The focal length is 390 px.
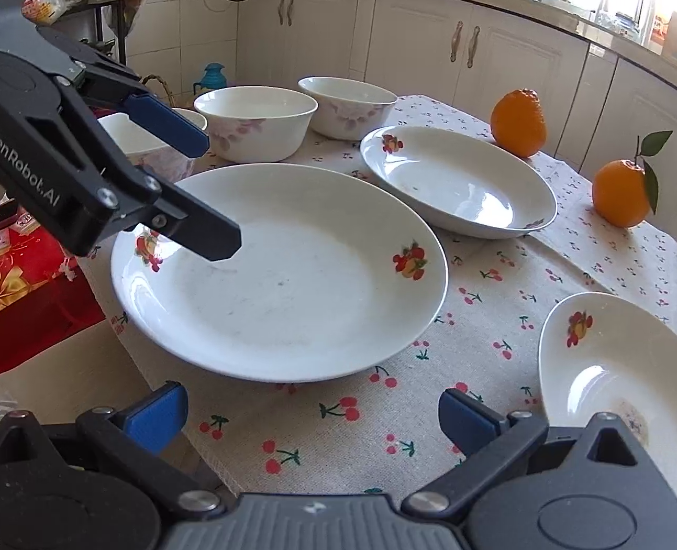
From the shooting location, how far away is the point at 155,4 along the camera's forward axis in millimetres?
1317

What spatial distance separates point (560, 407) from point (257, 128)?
0.951 ft

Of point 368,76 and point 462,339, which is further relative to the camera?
point 368,76

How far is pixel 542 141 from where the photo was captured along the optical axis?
1.510ft

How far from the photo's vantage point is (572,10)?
104.2 cm

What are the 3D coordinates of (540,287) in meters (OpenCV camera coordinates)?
(0.154, 0.008, 0.269)

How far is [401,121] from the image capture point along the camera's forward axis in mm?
499

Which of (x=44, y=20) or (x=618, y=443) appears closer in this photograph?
(x=618, y=443)

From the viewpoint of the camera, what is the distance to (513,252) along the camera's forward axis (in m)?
0.296

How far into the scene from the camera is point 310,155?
37.2 centimetres

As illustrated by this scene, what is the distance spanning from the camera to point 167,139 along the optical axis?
20.8 cm

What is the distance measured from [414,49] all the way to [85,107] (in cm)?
132.2

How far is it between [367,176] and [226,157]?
0.130m

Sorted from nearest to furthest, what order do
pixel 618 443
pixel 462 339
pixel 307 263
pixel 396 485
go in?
pixel 618 443, pixel 396 485, pixel 462 339, pixel 307 263

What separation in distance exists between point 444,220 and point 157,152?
0.670 ft

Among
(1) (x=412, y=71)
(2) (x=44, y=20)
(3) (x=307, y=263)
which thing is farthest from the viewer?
(1) (x=412, y=71)

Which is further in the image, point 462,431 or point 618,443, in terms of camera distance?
point 462,431

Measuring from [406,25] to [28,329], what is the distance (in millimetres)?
1350

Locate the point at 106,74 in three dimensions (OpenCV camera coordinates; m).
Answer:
(-0.117, -0.106, 0.156)

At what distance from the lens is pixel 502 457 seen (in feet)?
0.225

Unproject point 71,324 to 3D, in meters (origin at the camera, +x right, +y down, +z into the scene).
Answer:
(-0.342, 0.059, 0.414)

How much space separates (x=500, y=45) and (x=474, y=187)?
91.3 cm

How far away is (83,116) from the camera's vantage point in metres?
0.105
